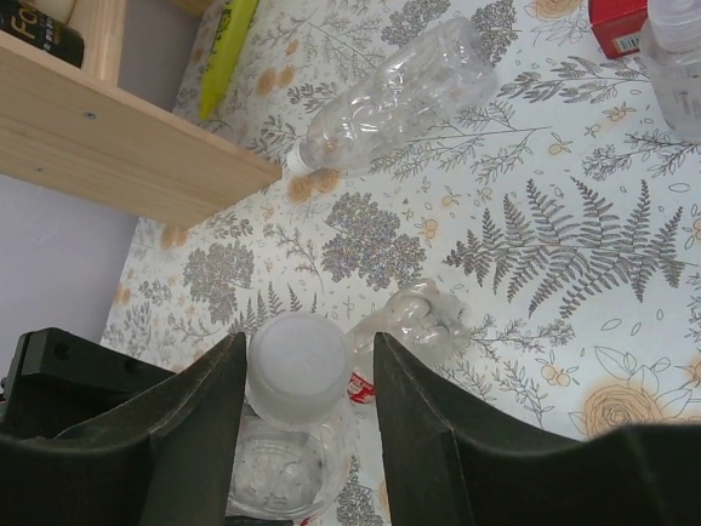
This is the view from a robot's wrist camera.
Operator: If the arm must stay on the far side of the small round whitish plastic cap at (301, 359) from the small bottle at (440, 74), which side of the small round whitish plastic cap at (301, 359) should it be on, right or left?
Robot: left
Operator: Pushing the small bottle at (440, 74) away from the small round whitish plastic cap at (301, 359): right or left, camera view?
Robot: right
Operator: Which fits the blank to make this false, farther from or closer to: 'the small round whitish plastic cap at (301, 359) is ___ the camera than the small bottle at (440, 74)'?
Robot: farther from
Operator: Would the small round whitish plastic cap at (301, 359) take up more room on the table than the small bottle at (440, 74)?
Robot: no
